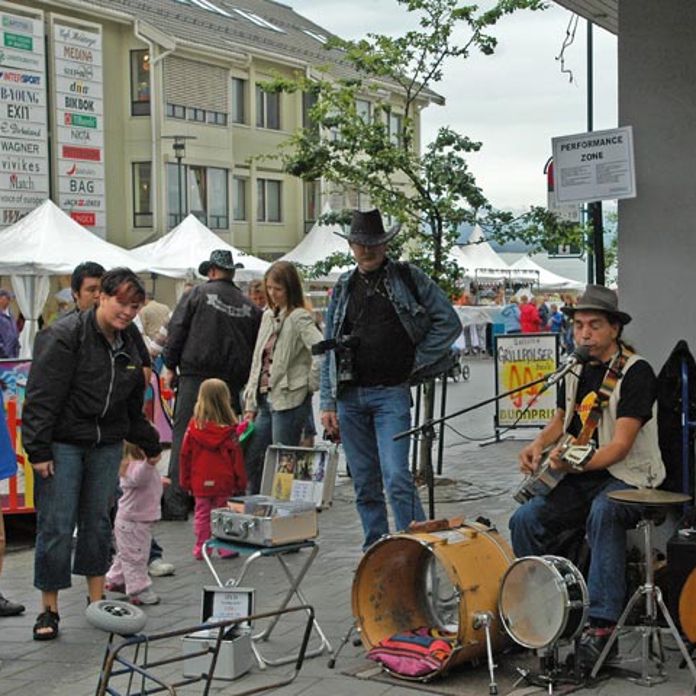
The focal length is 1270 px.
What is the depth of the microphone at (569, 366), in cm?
616.2
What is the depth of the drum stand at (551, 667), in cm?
569.9
